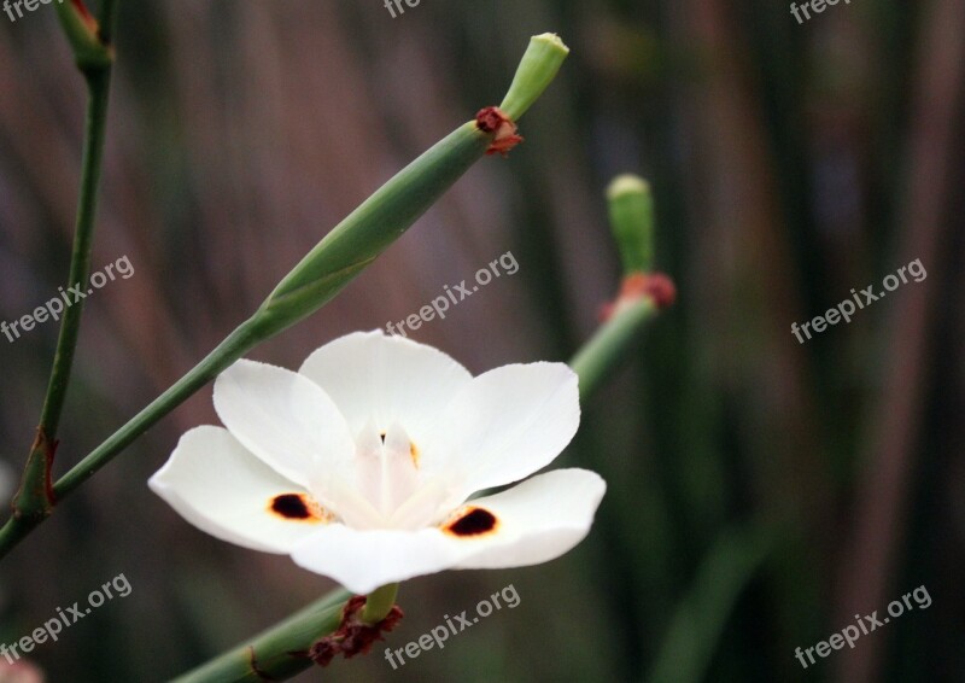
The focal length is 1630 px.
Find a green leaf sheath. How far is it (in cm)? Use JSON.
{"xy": [372, 228], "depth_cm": 19.8}
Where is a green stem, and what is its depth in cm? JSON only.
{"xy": [609, 345], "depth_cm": 25.6}
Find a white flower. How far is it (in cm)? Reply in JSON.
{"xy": [385, 462], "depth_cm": 21.7}
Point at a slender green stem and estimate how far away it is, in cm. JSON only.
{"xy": [80, 250], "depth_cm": 18.9}
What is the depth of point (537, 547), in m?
0.190
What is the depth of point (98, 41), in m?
0.189
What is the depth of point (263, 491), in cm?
21.3
